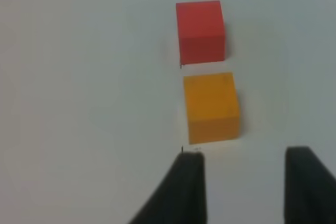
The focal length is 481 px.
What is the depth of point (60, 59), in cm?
42.7
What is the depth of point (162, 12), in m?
0.47
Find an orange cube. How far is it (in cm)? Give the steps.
Position in the image: (212, 107)
Edges: (209, 74), (216, 141)
Size in the image = √((216 − 209)² + (141 − 74)²) = 67 px
Real size ≈ 5.3 cm
Depth = focal length × real size / size in the image = 481 × 5.3 / 67 = 38.0 cm
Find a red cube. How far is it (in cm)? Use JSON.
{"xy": [201, 29], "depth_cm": 40.4}
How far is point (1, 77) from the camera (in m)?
0.41
